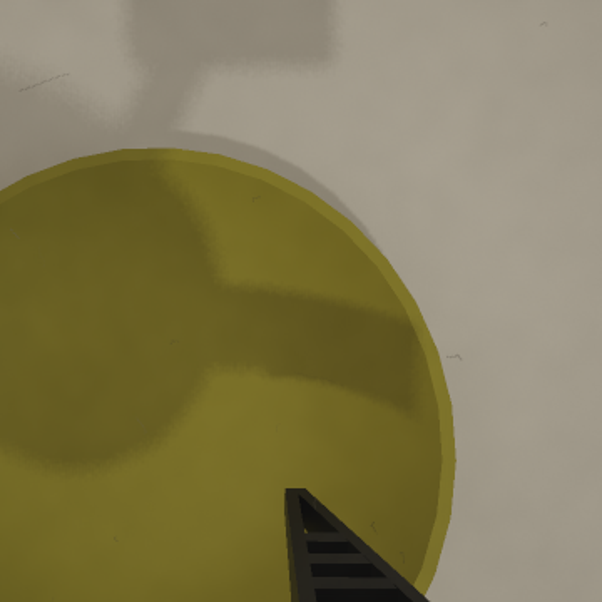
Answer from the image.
Depth aside, aligning with the surface at <474, 535> needs a move of 3.7 in right and 1.3 in down.
The side-to-side move that centers the gripper on the bowl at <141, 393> is 0.3 in right.
